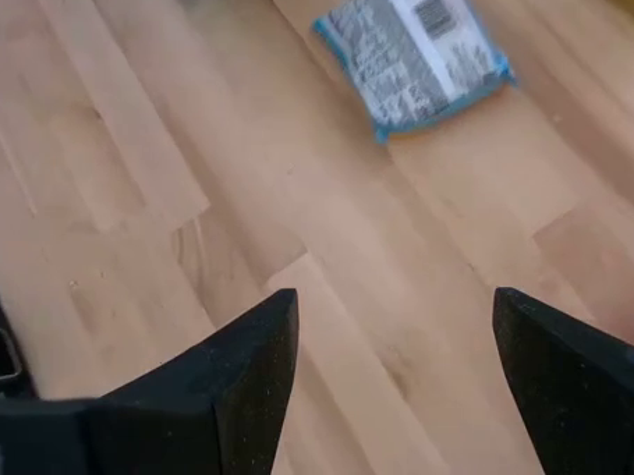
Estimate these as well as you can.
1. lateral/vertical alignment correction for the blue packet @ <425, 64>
Right 0.037 meters; up 0.052 meters
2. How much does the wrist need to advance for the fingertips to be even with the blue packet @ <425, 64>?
Approximately 0.247 meters
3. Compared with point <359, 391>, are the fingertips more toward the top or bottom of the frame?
Top
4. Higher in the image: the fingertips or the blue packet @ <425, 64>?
The blue packet @ <425, 64>
